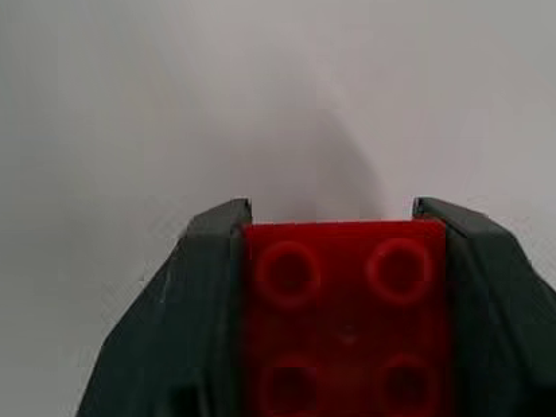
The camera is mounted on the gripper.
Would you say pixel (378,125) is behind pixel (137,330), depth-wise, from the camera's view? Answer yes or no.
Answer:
yes
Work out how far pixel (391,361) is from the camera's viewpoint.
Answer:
~7.4cm
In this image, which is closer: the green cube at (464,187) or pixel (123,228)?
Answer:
not in this picture
